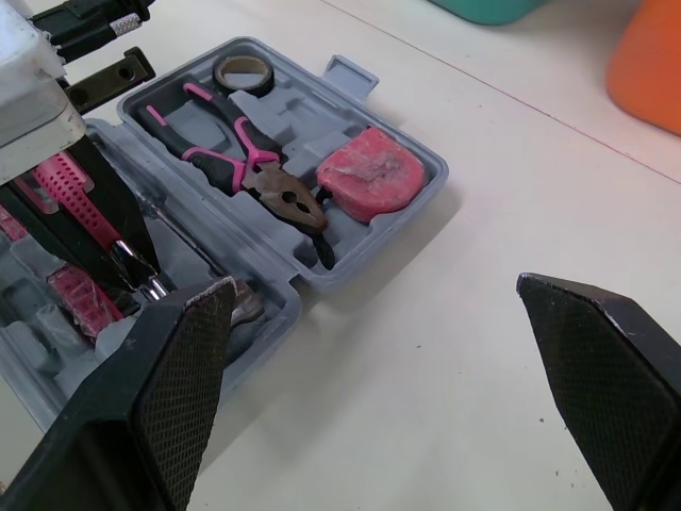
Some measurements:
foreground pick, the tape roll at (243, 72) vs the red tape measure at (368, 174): The red tape measure.
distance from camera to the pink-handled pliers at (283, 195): 0.24 m.
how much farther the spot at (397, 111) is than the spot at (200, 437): 0.23 m.
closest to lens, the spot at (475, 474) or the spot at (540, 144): The spot at (475, 474).
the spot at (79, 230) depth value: 0.17 m.
